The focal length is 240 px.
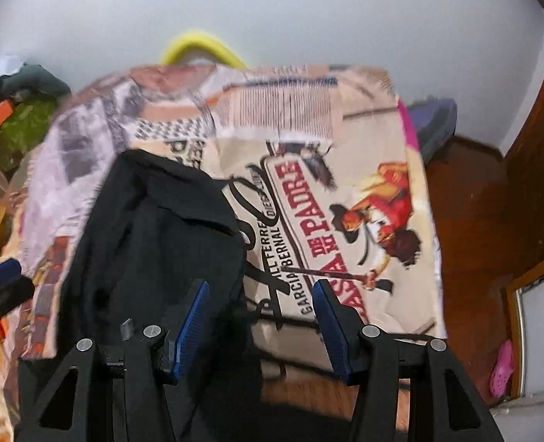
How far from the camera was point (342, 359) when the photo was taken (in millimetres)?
66

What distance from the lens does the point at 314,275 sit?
25.4 cm

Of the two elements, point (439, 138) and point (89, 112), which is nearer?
point (89, 112)

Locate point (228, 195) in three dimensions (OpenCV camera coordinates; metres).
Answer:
(-0.054, -0.032, 0.296)

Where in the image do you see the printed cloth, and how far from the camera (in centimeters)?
(343, 125), 36.2 centimeters

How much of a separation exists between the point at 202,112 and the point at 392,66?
1.07 meters

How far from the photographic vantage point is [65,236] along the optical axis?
0.27 meters

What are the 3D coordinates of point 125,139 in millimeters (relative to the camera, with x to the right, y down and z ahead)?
(-250, -143, 337)

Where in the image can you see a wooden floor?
(471, 222)

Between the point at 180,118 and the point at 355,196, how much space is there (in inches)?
12.39

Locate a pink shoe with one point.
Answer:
(502, 365)

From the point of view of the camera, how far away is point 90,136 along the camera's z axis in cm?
31.9

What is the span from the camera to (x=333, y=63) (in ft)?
3.08

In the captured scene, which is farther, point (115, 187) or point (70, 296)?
point (115, 187)

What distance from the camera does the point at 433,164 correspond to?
1.09 metres

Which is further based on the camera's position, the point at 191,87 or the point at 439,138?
the point at 439,138

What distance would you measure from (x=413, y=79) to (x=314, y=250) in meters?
1.25

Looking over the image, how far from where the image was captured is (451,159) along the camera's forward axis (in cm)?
112.9

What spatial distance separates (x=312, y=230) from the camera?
0.29m

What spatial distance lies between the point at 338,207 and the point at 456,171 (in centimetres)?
129.3

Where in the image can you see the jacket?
[158,222]
